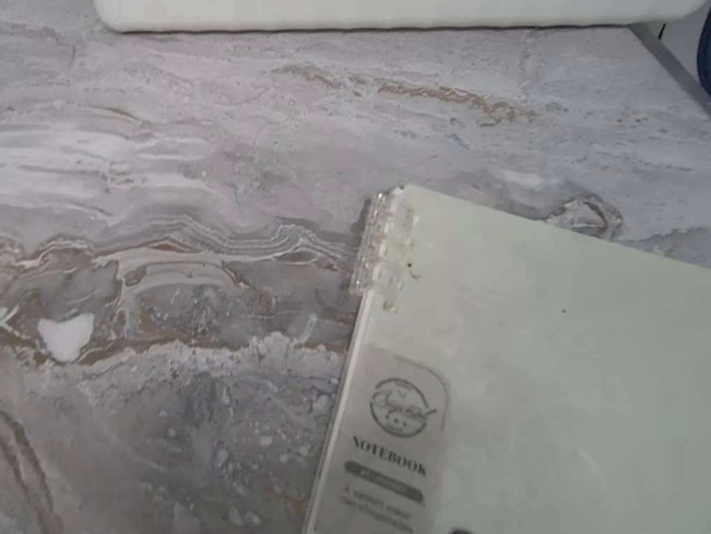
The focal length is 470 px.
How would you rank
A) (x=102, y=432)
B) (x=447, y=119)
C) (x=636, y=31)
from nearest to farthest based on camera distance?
(x=102, y=432) < (x=447, y=119) < (x=636, y=31)

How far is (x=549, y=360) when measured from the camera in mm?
193

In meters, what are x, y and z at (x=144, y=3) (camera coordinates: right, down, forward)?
(-0.114, -0.134, 0.241)

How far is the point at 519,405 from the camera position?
0.594 feet

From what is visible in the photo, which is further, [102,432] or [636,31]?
[636,31]

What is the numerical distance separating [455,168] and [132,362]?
0.165m

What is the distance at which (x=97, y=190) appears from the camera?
191 mm

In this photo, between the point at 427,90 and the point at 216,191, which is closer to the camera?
the point at 216,191

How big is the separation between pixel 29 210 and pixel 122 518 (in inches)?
5.11

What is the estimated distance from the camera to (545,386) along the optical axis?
18.7 centimetres

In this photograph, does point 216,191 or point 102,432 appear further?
point 216,191

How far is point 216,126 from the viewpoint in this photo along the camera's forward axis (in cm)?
22.5

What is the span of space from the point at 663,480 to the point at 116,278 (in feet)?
0.640

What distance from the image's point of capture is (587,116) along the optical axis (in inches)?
10.93

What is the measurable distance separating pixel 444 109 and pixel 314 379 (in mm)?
152

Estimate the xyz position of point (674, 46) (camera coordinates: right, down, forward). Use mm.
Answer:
(157, -107, 315)

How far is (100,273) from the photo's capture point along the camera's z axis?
17.1 centimetres

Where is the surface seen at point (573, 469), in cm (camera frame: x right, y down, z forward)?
(6.4, 6.0, 17.3)

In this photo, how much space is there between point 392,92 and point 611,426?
0.165m

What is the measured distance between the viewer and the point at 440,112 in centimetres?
25.9

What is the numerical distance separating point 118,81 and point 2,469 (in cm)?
18.6

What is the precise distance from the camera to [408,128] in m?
0.248

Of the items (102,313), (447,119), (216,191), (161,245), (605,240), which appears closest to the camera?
(102,313)
